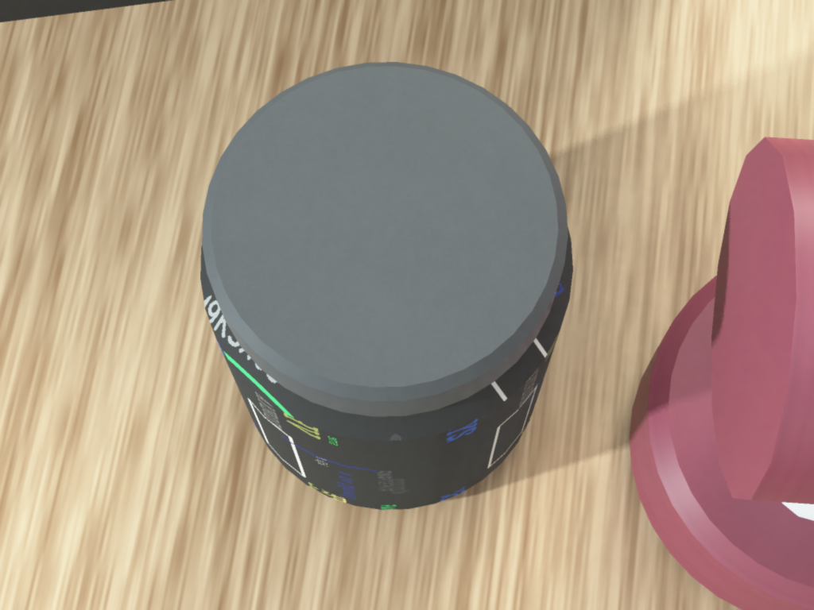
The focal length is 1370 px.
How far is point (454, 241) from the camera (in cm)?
24.9
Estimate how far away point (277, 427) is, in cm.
28.1
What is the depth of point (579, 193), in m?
0.36
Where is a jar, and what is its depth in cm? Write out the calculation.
Position in the image: (387, 279)
Edge pixels: (202, 285), (571, 285)
Size in the image = 571 − 202 = 369 px
Real size ≈ 7.2 cm
Distance = focal length × real size / size in the image = 1370 × 7.2 / 369 = 26.7 cm
